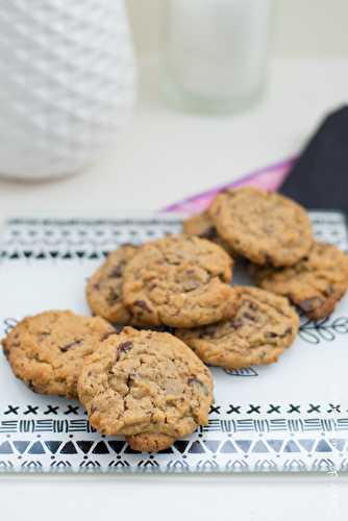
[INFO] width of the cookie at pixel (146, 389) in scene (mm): 72
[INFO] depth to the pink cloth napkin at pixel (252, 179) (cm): 94.8
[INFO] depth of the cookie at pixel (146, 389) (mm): 687
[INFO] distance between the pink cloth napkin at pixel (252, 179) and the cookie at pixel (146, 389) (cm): 30.0
